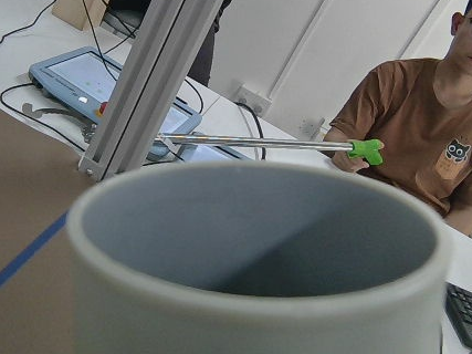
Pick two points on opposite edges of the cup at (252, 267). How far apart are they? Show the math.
Physical size ≈ 7.4 cm
Endpoints: (75, 267), (447, 267)
Apparent size = 447 - 75 = 372 px
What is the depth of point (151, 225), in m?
0.144
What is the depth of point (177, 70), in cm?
53.0
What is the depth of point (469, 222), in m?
1.456
